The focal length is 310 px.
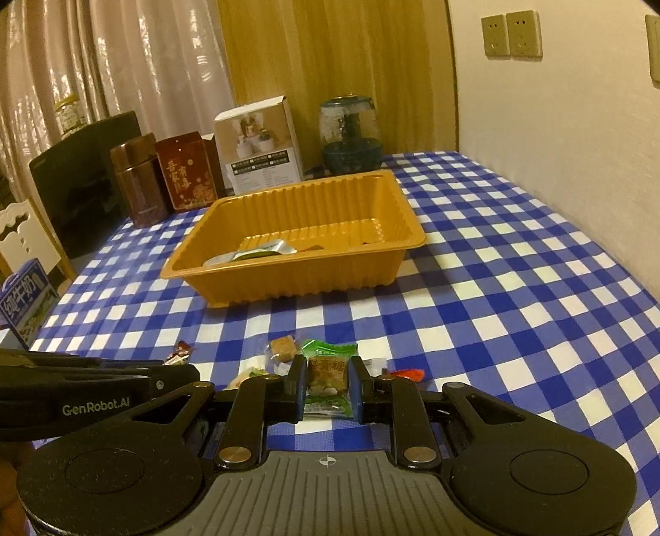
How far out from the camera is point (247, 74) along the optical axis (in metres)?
0.578

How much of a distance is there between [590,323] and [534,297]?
0.233 feet

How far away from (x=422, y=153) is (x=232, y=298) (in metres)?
0.598

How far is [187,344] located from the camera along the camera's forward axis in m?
0.304

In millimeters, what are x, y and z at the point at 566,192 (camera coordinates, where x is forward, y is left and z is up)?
(385, -371, 126)

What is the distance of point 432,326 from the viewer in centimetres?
27.5

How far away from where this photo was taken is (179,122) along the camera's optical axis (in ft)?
4.414

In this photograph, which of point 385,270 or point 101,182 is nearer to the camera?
point 385,270

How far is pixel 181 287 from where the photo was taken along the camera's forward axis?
0.396m

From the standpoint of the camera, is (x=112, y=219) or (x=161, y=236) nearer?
(x=161, y=236)

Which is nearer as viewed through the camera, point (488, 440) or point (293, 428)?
point (488, 440)

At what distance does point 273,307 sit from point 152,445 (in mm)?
285

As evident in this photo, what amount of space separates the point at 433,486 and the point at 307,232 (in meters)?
0.432

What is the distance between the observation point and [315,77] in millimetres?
604

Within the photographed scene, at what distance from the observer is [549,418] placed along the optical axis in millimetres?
173

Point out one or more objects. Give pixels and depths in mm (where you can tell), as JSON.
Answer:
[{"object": "brown wrapped candy", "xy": [281, 348], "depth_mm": 269}, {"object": "orange tray", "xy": [302, 274], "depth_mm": 315}, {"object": "green-wrapped candy", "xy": [327, 376], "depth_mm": 128}, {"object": "milk carton", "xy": [22, 299]}]

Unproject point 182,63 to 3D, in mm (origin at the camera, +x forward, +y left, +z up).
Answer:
(1195, 718, 1023)

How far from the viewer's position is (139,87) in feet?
3.926
